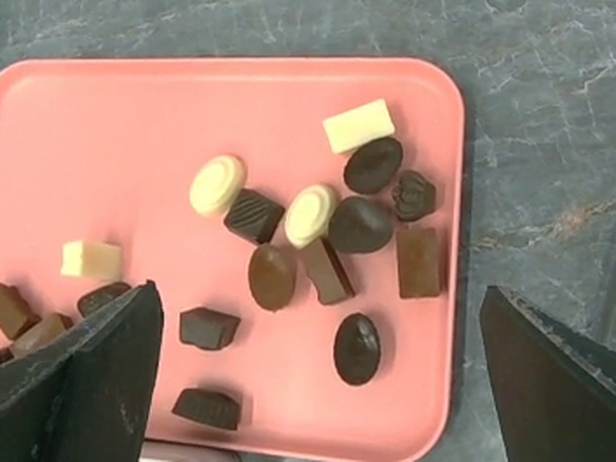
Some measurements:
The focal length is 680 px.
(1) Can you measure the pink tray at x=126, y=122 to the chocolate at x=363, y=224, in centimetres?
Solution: Around 16.8 centimetres
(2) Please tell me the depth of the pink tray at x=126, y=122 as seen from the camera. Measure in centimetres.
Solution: Around 42.5 centimetres
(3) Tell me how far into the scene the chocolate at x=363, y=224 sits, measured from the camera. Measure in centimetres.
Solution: Around 36.0 centimetres
